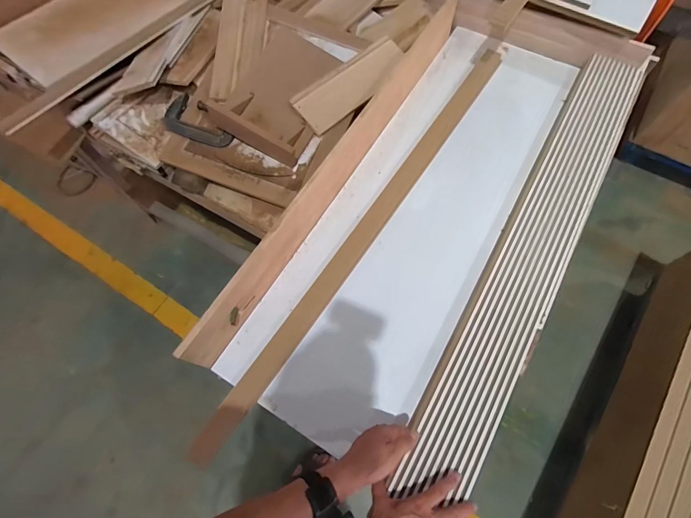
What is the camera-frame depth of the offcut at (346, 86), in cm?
91.9
